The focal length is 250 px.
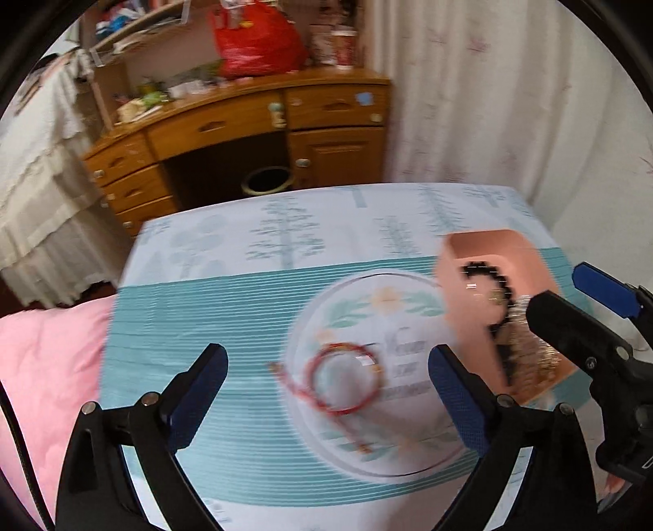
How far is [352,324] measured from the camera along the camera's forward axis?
22.8 cm

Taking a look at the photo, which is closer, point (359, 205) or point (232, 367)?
point (232, 367)

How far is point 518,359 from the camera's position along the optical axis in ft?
0.590

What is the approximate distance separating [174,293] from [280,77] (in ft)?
2.630

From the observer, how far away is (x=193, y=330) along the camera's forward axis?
0.228 meters

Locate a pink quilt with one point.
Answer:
(45,368)

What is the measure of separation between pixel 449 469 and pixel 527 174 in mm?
489

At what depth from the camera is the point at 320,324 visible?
0.228 m

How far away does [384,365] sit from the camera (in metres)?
0.204

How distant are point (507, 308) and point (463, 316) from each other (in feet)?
0.237

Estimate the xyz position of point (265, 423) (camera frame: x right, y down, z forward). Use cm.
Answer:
(-4.9, 12.1, 17.8)

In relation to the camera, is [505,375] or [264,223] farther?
[264,223]

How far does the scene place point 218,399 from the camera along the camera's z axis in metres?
0.189

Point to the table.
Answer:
[245, 229]

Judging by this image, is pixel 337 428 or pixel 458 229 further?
pixel 458 229

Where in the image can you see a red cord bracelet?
(341, 378)

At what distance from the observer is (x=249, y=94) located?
1.949ft

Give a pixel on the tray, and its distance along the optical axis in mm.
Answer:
[490,247], 249 mm

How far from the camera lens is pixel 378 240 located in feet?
0.934

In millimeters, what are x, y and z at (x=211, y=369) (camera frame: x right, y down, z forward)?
(-47, 39, 92)

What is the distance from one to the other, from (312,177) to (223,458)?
898mm
